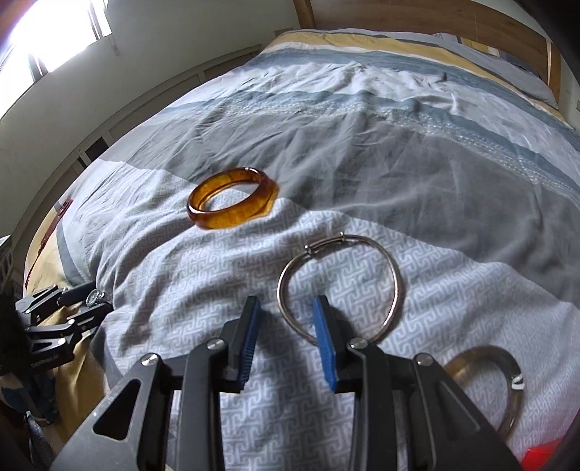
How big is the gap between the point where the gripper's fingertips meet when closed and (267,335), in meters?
0.026

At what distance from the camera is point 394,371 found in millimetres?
62

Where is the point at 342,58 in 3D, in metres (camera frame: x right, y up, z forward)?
(0.188, 0.633, 0.544)

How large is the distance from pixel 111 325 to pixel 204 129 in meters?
0.287

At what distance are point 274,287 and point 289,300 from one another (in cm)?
1.2

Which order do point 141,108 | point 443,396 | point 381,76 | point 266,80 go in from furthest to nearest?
point 141,108, point 266,80, point 381,76, point 443,396

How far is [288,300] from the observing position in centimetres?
11.8

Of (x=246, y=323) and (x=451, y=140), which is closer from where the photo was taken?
(x=246, y=323)

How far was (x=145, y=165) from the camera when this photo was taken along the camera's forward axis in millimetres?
282

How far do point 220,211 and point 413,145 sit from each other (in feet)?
0.609

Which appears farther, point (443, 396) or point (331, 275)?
point (331, 275)

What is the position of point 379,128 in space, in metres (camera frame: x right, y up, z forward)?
(0.098, 0.121, 0.197)

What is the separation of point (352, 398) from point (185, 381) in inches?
2.85

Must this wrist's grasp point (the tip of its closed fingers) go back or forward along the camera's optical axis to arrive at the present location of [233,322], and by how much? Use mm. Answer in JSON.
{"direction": "back", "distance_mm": 36}

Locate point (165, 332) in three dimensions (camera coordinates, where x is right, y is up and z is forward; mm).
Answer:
(-77, -56, 118)

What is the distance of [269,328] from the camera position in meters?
0.110

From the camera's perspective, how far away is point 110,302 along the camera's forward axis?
0.468 feet

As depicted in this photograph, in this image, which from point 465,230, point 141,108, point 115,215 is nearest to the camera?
point 465,230

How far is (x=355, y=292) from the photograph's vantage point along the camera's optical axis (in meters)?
0.112

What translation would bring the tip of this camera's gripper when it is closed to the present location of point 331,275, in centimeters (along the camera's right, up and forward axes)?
(2.4, 1.9, -0.8)

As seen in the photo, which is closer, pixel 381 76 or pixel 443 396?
pixel 443 396

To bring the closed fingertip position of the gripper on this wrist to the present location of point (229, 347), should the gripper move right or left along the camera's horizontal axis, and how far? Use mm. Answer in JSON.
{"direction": "left", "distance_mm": 23}

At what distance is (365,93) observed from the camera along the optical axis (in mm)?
273

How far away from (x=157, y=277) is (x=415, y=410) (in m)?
0.169

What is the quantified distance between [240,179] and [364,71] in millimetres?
451

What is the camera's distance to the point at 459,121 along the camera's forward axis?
0.201 m

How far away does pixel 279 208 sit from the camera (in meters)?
0.158
